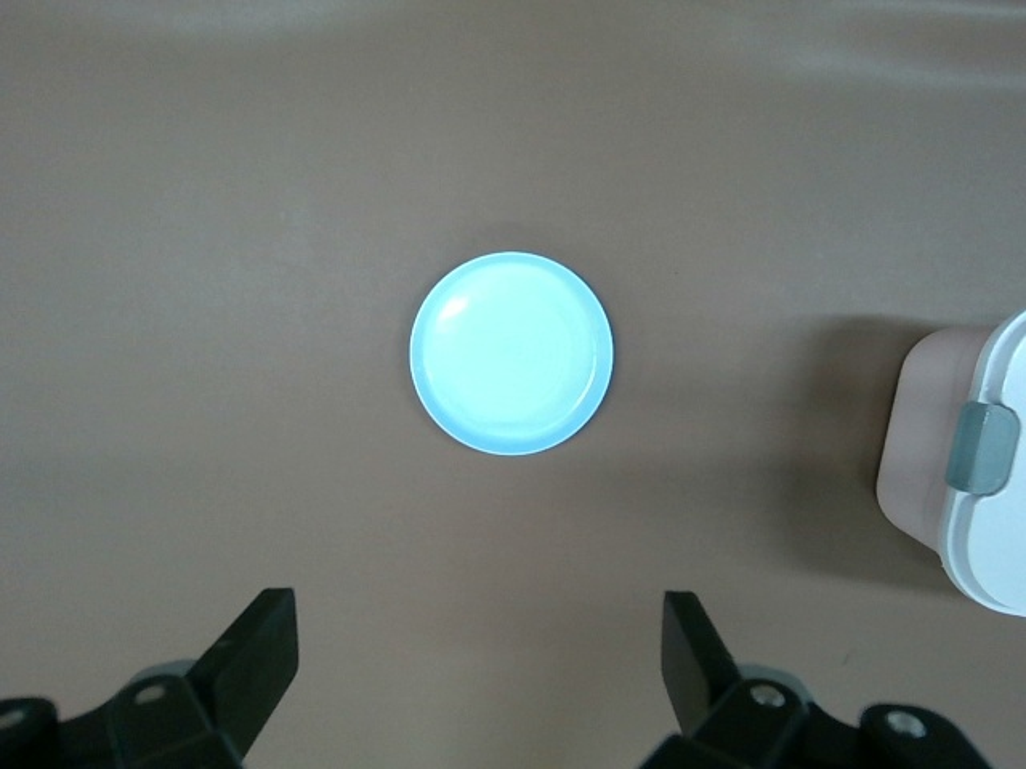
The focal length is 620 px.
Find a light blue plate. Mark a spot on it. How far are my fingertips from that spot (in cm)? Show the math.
Where the fingertips would meet: at (479, 626), depth: about 16.4 cm
Light blue plate: at (510, 343), depth: about 58.1 cm
Forward = object depth - fingertip depth = 58.1 - 16.4 = 41.7 cm
Right of the fingertips: about 0.3 cm
Down from the fingertips: about -10.7 cm
Total distance = sqrt(forward^2 + right^2 + down^2) = sqrt(41.7^2 + 0.3^2 + (-10.7)^2) = 43.1 cm
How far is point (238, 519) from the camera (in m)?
0.601
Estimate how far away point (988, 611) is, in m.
0.613
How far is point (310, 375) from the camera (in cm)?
58.7
